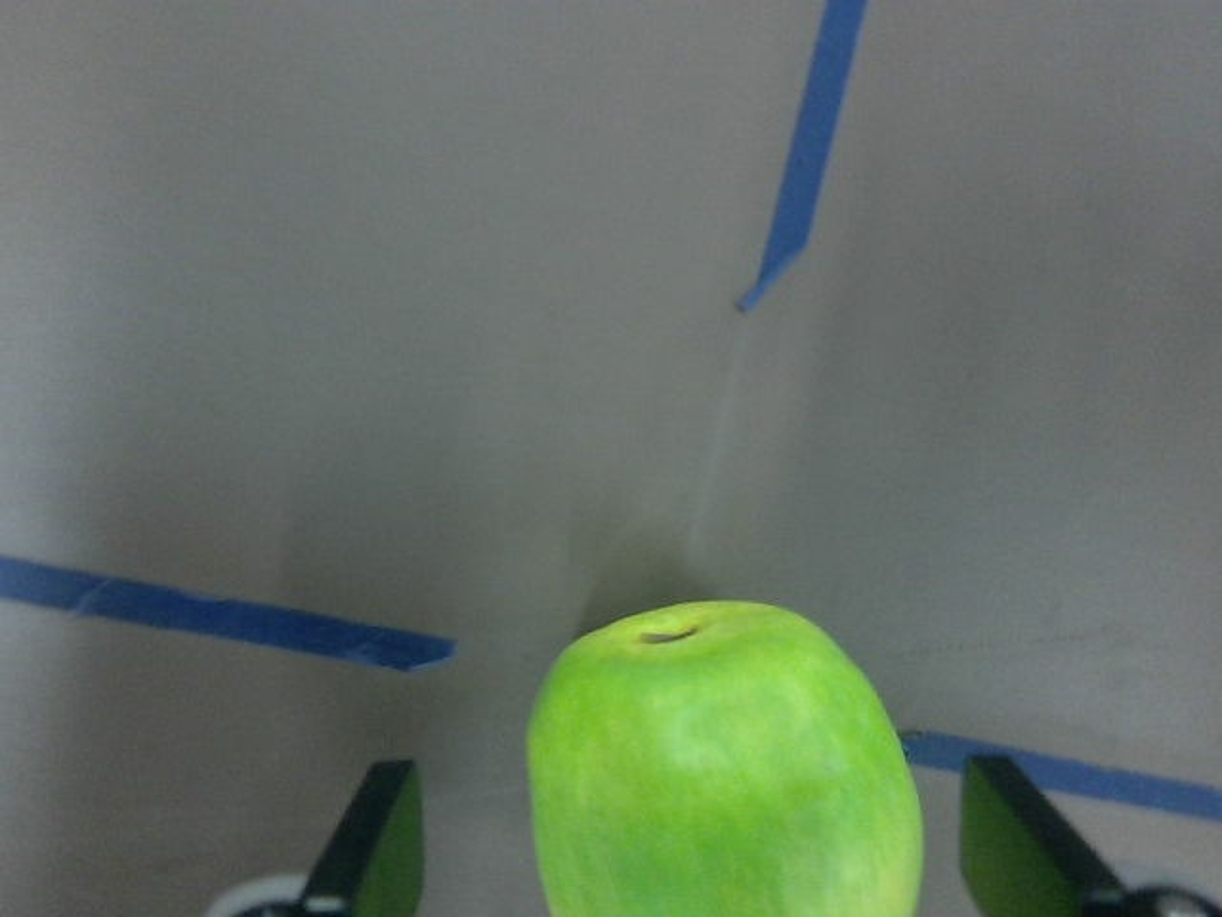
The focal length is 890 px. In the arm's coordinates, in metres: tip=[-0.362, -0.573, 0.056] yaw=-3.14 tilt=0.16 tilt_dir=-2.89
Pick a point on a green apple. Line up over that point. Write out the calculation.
Green apple: at (726, 765)
Spot straight below the gripper: (684, 779)
Offset right in the picture ≈ 0.007 m
Offset up in the picture ≈ 0.003 m
Picture right, in the arm's axes = (cos(yaw), sin(yaw)) = (cos(-3.14), sin(-3.14)) = (-1.000, -0.002)
Picture up, in the arm's axes = (-sin(yaw), cos(yaw)) = (0.002, -1.000)
Move = offset right * picture right + offset up * picture up = 0.007 * (-1.000, -0.002) + 0.003 * (0.002, -1.000) = (-0.007, -0.003) m
Target = tip + move = (-0.362, -0.573) + (-0.007, -0.003) = (-0.369, -0.576) m
Distance to move = sqrt((-0.007)^2 + (-0.003)^2) = 0.008 m
Already lined up (within 0.02 m)? 0.008 < 0.02, so yes
